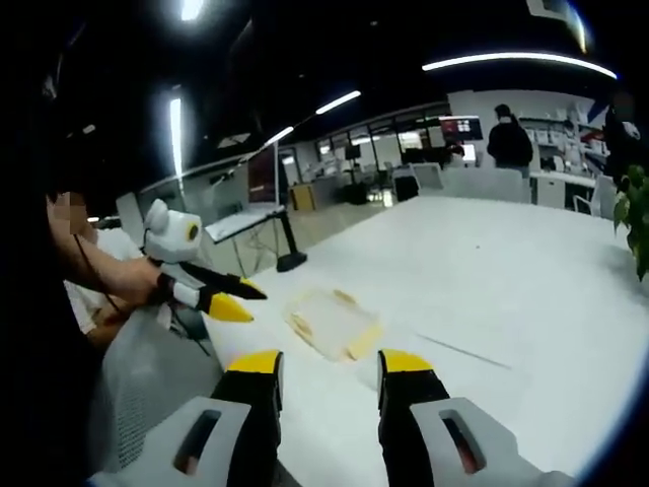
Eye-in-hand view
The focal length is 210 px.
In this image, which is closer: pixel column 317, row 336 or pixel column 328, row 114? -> pixel column 317, row 336
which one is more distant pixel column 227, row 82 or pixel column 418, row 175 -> pixel column 227, row 82
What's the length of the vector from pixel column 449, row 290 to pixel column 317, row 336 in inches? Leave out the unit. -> 10.0
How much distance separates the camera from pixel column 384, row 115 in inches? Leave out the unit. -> 178.9
